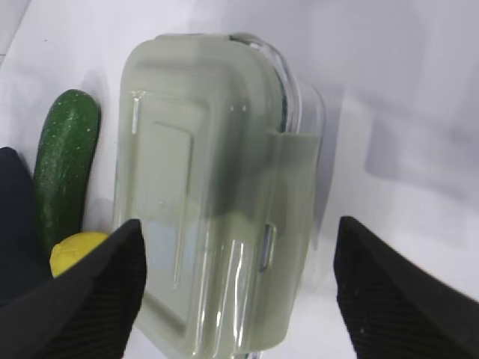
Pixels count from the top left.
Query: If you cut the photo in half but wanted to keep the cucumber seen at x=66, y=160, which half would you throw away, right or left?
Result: right
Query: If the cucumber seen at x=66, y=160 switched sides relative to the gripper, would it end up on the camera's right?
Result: yes
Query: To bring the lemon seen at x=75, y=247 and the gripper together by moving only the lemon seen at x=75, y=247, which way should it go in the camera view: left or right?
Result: right
